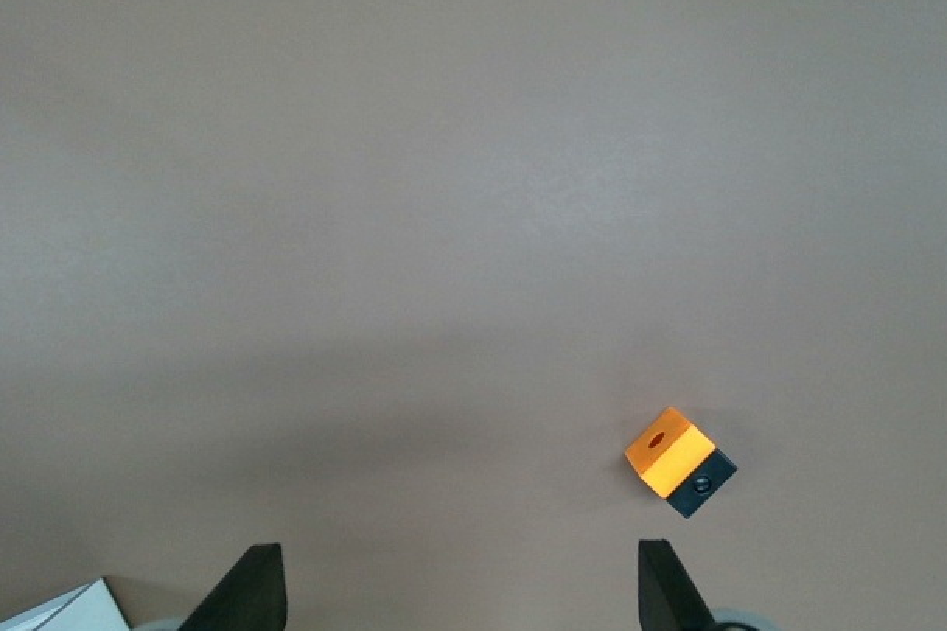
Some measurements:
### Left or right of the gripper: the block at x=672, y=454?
right

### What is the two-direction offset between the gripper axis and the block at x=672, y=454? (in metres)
0.177 metres to the right, 0.104 metres down

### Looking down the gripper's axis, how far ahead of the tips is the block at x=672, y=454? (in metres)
0.397 metres

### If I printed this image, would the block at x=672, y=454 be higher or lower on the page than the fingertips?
higher

